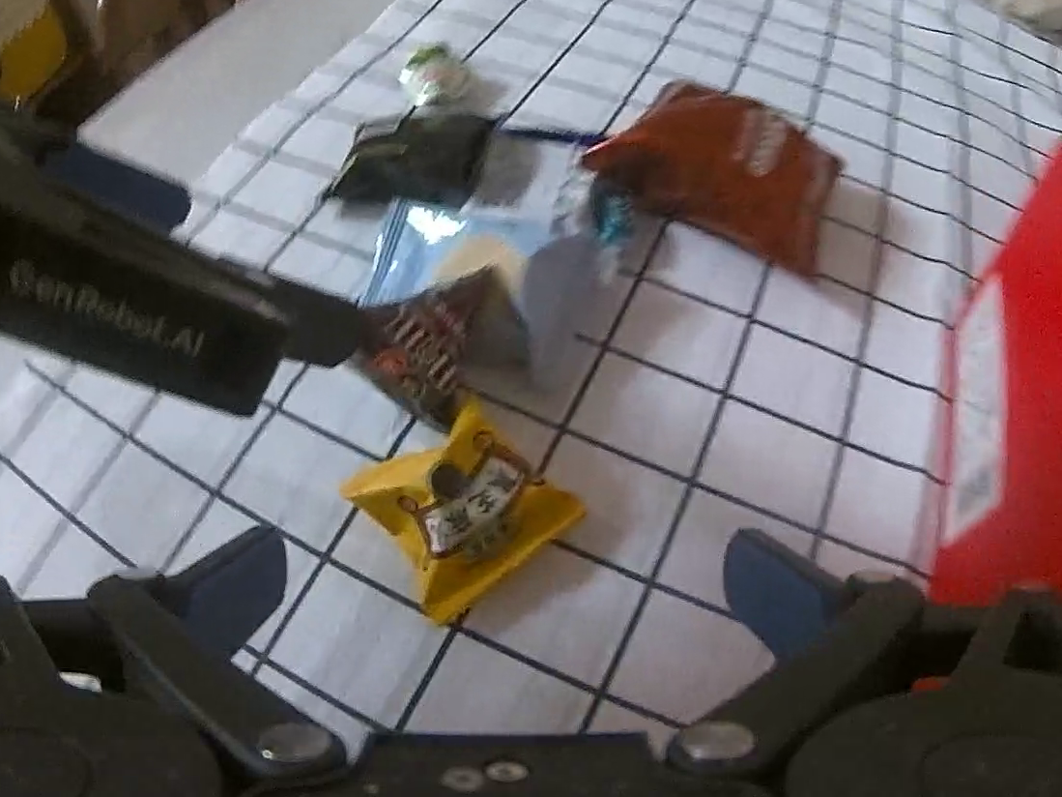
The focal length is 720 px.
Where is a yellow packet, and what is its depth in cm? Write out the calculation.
Pixel: (463, 509)
Edges: (402, 550), (528, 462)
Span in the image = sqrt((528 - 402)^2 + (550 - 462)^2) = 154 px
Real span: about 4.7 cm
Depth = focal length * real span / span in the image = 720 * 4.7 / 154 = 22.0 cm
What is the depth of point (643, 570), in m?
0.217
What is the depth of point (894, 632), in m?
0.072
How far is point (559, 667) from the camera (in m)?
0.200
